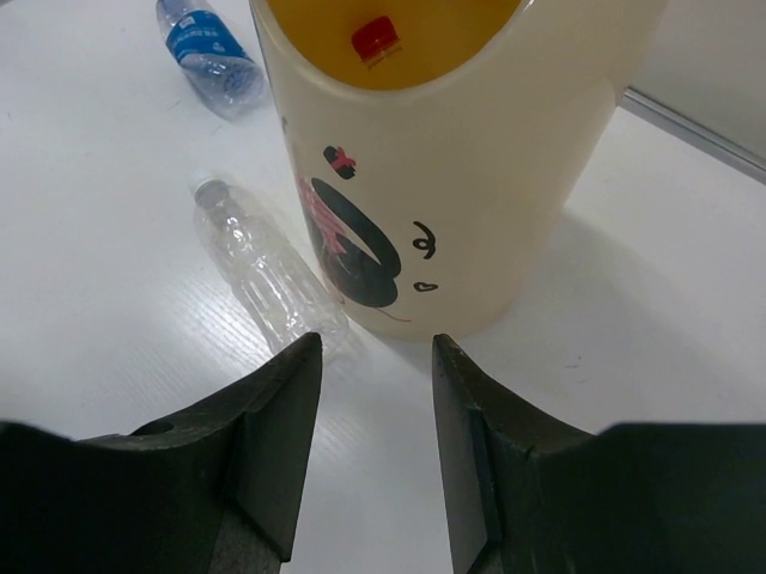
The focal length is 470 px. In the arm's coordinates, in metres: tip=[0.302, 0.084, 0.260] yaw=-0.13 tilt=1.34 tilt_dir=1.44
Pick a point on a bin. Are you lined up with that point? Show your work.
Bin: at (480, 179)
Spot straight below the gripper: (382, 448)
Error right in the image ≈ 0.044 m
Error up in the image ≈ 0.085 m
Image right, in the arm's axes = (cos(yaw), sin(yaw)) = (cos(-0.13), sin(-0.13)) = (0.992, -0.130)
Image up, in the arm's axes = (-sin(yaw), cos(yaw)) = (0.130, 0.992)
Move = error right * image right + error up * image up = 0.044 * (0.992, -0.130) + 0.085 * (0.130, 0.992) = (0.055, 0.079) m
Goal = tip + move = (0.302, 0.084) + (0.055, 0.079) = (0.357, 0.163) m
Distance to move = sqrt(0.055^2 + 0.079^2) = 0.096 m
Lined up (within 0.02 m)? 0.096 >= 0.02, so no
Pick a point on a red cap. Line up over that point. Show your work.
Red cap: at (374, 38)
Spot straight below the gripper: (382, 448)
Error right in the image ≈ -0.009 m
Error up in the image ≈ 0.257 m
Image right, in the arm's axes = (cos(yaw), sin(yaw)) = (cos(-0.13), sin(-0.13)) = (0.992, -0.130)
Image up, in the arm's axes = (-sin(yaw), cos(yaw)) = (0.130, 0.992)
Move = error right * image right + error up * image up = -0.009 * (0.992, -0.130) + 0.257 * (0.130, 0.992) = (0.024, 0.256) m
Goal = tip + move = (0.302, 0.084) + (0.024, 0.256) = (0.326, 0.340) m
Distance to move = sqrt(0.024^2 + 0.256^2) = 0.257 m
Already lined up (within 0.02 m)? 0.257 >= 0.02, so no
